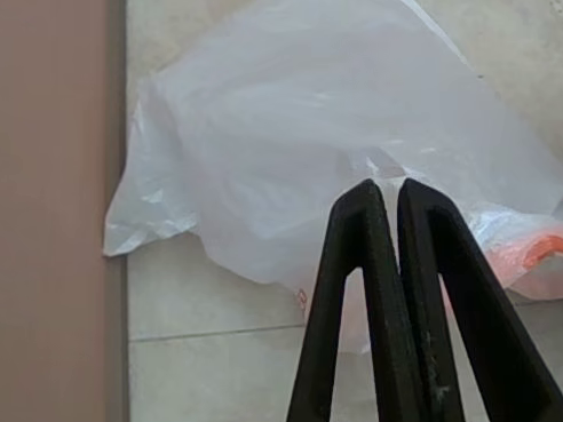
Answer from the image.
**In three-dimensional space, how far apart are pixel 180,272 and pixel 157,295? [metres] Leave out the unit.**
0.029

**Check whether the distance from the camera to pixel 283,0 exceeds 0.29 meters. (Y/N)**
Y

**I'd like the distance from the camera to pixel 310,6. [metres] Leave out the unit.**
0.699

**How far from the camera would you say pixel 207,141 is? [metres] Leave out the unit.**
0.540

**Please estimate how far pixel 275,416 lies from pixel 207,141. [metres] Leave out the unit.**
0.254

**For the log: distance between pixel 283,0 and pixel 164,221? [metres] Leave out the unit.**
0.244

